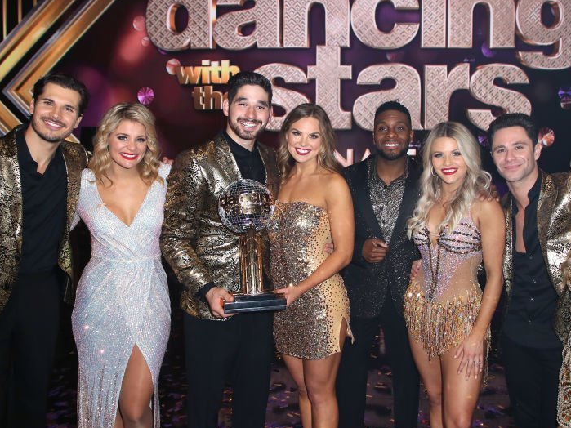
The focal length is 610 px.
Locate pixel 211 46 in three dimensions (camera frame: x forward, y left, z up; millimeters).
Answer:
(7173, 869, 1981)

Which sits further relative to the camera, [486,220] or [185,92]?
[185,92]

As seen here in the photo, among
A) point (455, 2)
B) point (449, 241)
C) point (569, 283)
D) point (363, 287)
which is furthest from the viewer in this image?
point (455, 2)

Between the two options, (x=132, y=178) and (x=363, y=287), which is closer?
(x=132, y=178)

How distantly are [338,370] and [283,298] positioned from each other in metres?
0.79

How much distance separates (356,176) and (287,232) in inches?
30.9

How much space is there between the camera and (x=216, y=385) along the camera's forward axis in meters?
2.65

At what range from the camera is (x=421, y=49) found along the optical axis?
705cm

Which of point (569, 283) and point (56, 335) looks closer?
point (569, 283)

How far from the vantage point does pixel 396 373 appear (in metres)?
3.06

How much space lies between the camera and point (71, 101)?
8.40 feet

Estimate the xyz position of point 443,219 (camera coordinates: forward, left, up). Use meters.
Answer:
(2.57, -0.68, -0.02)

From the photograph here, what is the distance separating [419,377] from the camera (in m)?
3.08

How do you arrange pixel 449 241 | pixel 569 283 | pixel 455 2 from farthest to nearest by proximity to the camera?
pixel 455 2, pixel 449 241, pixel 569 283

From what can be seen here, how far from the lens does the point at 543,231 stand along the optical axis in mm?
2338

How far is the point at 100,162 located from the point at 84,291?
53 centimetres

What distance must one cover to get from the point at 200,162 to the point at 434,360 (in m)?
1.32

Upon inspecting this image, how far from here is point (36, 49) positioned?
7.36 metres

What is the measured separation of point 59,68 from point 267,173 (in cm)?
561

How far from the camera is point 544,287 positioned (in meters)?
2.40

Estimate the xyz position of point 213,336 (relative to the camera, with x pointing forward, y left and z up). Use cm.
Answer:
(263, 31, -53)

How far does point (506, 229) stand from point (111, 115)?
1.70 m

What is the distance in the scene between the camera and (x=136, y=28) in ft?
23.9
